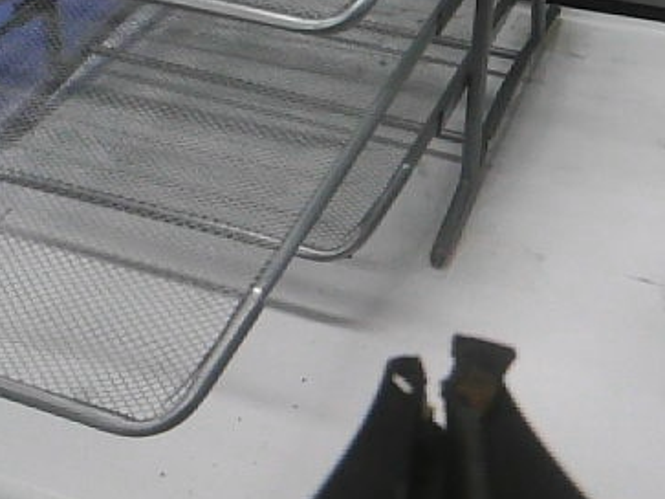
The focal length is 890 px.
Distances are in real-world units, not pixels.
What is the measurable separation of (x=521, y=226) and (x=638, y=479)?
15.5 cm

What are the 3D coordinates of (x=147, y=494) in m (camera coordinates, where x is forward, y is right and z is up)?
(0.385, -0.073, -0.098)

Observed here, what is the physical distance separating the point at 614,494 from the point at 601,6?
1.259 ft

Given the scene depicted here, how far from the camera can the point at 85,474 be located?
1.292 ft

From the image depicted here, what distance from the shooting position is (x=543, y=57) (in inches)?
23.13

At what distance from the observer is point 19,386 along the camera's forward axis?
1.041ft

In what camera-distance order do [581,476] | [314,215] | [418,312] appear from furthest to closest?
[418,312] > [581,476] > [314,215]

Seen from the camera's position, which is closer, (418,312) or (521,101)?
(418,312)

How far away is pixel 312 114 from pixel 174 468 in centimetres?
23.1

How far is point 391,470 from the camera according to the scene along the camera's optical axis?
0.086m

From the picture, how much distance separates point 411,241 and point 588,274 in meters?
0.094

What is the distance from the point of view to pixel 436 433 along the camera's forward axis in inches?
3.74

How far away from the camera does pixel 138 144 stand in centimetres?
52.8

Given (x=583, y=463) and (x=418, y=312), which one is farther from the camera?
(x=418, y=312)

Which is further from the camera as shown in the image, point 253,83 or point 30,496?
point 253,83

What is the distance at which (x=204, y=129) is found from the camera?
1.763 feet

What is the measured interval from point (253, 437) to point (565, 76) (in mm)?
319

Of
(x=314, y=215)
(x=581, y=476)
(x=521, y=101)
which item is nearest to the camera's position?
(x=314, y=215)

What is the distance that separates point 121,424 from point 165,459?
99 mm

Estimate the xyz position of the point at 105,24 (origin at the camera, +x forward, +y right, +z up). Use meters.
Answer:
(0.595, -0.146, 0.146)

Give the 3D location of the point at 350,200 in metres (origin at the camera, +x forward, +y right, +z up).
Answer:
(0.439, 0.009, 0.024)

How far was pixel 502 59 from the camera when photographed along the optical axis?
1.852ft

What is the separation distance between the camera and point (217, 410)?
1.346ft
